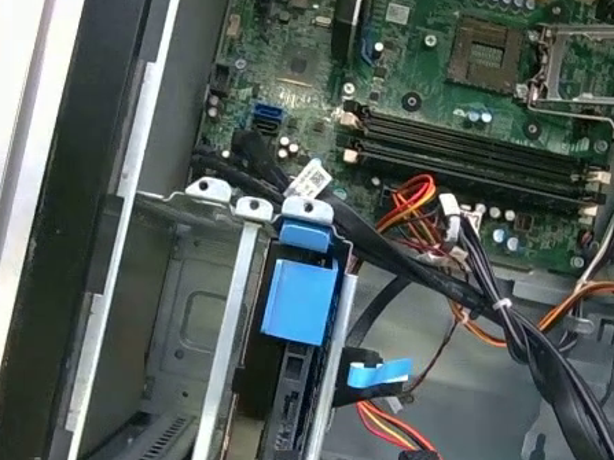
Q: Let me know the depth of the flat blue plug at (x=375, y=372).
A) 0.162m B) 0.294m
A: A
Q: At what distance from the camera does the point at (x=267, y=422) appear?
A) 0.186m B) 1.480m C) 0.741m D) 0.371m
A: A
Q: Need depth of the point at (x=230, y=238) from the camera.
A) 3.224m B) 0.716m C) 0.338m D) 1.520m
A: C
